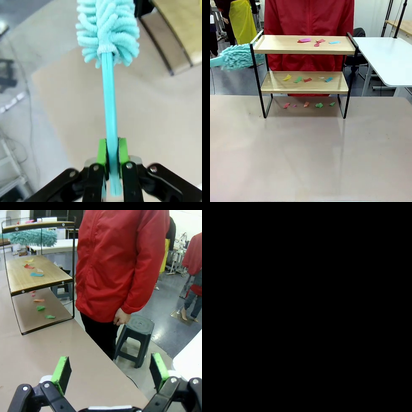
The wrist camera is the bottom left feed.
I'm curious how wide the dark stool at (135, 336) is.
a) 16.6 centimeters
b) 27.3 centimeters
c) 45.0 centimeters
b
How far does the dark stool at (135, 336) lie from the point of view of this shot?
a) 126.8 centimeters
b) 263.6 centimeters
a
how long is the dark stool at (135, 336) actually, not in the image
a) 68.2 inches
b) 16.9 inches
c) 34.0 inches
b
